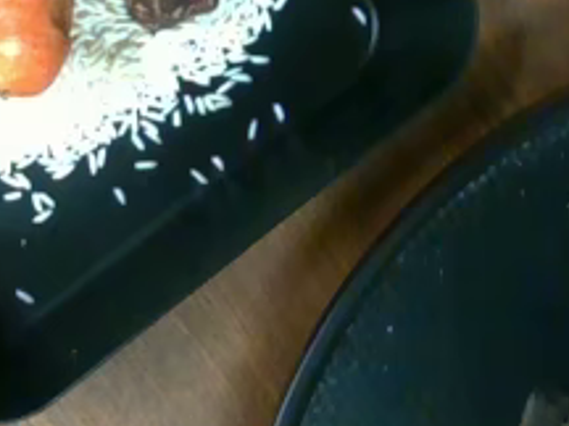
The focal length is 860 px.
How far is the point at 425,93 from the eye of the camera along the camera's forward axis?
0.849 feet

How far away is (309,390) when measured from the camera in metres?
0.287

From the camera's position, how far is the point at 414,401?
30.5 centimetres

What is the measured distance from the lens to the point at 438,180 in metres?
0.291

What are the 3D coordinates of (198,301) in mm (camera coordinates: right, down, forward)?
(-28, 28, 276)

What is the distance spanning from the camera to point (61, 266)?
0.845 ft

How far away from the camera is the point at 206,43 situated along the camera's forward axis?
26.1 cm

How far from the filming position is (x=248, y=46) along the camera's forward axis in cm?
26.7

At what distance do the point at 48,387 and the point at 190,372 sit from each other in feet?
0.184

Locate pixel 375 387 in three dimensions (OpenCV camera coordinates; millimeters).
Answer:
(28, 57, 299)

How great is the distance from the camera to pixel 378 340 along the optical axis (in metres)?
0.296

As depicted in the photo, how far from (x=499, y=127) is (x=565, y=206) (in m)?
0.039

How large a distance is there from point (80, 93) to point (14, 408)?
93mm

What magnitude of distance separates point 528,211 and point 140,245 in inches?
5.21

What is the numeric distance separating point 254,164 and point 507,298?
101mm

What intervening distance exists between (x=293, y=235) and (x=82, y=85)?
0.276ft

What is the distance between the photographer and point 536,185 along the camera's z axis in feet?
1.012

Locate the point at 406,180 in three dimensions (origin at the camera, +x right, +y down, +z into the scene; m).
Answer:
(0.039, -0.011, 0.296)
